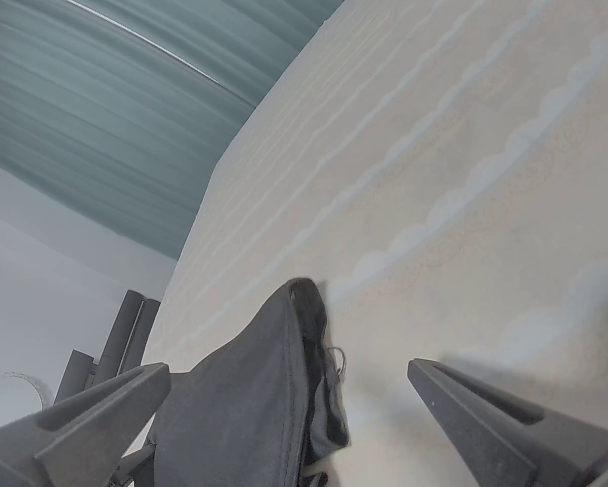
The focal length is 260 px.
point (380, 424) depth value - 11 centimetres
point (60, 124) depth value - 133 centimetres
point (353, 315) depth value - 15 centimetres
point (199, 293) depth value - 43 centimetres
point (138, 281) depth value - 200 centimetres
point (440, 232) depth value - 13 centimetres
